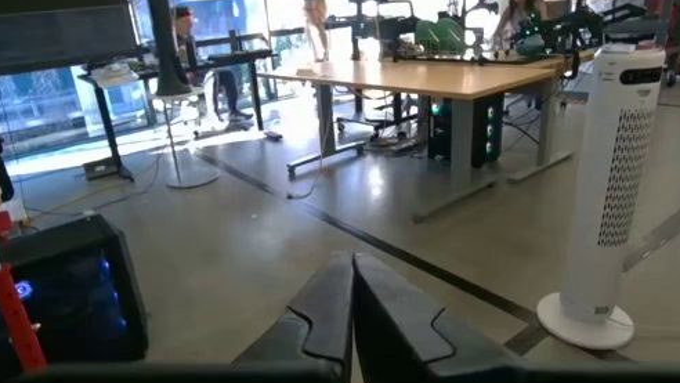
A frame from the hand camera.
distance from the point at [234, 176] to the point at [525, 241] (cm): 199.3
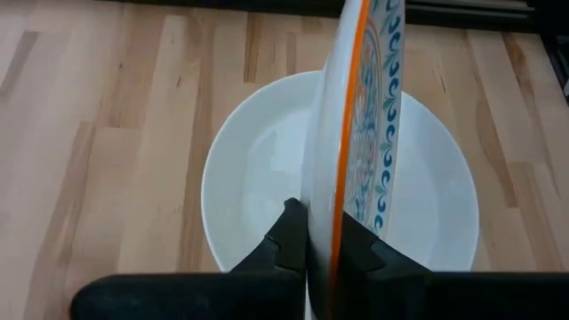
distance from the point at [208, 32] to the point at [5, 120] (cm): 19.8
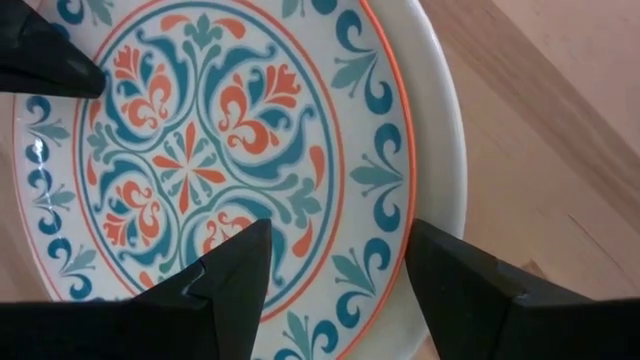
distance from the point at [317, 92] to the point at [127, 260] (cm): 12.3
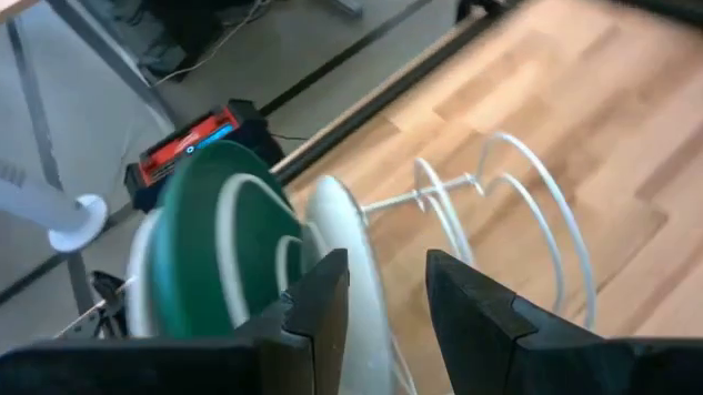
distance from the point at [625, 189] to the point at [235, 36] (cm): 220.7
